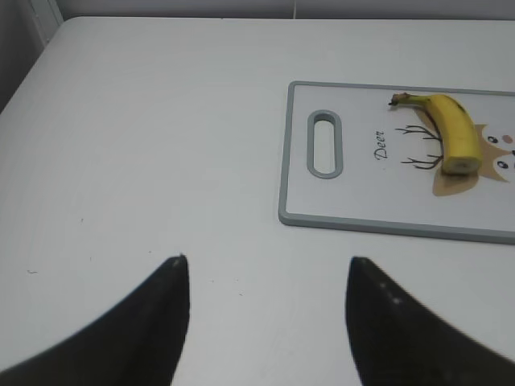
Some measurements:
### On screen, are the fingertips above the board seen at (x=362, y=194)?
No.

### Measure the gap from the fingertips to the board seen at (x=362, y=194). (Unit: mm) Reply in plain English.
I estimate 317 millimetres.

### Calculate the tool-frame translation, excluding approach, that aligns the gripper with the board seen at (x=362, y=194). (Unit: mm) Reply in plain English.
You'd move 104 millimetres to the right and 87 millimetres down.

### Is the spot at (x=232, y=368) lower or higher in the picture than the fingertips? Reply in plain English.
The spot at (x=232, y=368) is lower in the picture.

